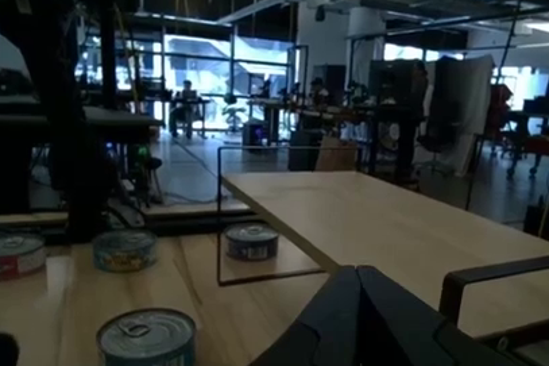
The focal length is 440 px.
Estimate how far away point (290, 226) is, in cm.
34.5
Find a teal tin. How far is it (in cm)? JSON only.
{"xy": [124, 247], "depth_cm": 59.6}
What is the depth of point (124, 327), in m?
0.398
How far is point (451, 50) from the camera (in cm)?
421.0
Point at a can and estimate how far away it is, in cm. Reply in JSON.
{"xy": [145, 339], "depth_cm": 38.4}
